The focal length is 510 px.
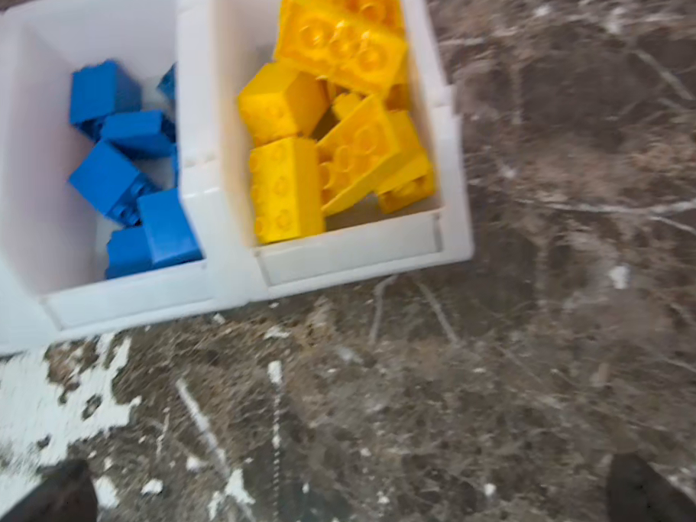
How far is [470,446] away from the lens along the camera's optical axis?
0.269 m

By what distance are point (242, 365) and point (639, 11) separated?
1.015ft

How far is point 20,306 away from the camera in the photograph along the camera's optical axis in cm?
27.3

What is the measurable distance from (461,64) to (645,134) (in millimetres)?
112

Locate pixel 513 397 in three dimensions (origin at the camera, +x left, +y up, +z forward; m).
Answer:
(-0.083, -0.062, 0.269)

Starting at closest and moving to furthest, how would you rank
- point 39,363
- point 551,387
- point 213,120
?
point 213,120
point 551,387
point 39,363

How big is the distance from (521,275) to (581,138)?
0.274 feet

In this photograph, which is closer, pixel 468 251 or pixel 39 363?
pixel 468 251

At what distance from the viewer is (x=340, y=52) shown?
26.3 centimetres

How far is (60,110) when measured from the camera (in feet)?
1.047

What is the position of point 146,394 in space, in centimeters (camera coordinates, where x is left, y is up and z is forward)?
(11.6, -6.9, 30.7)

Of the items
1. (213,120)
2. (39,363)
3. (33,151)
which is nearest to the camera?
(213,120)

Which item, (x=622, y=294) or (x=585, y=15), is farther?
(x=585, y=15)

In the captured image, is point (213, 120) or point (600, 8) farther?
point (600, 8)

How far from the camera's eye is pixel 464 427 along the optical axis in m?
0.271

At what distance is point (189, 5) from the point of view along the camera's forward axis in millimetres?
267

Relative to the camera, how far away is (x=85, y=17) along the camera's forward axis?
0.959 ft

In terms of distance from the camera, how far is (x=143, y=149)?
1.050 ft

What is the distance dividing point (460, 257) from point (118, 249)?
20.0 centimetres

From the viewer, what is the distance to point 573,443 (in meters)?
0.260

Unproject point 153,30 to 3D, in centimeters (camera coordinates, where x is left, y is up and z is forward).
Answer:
(12.2, 13.6, 30.9)

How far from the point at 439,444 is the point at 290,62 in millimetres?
199

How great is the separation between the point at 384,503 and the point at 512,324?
10.5cm
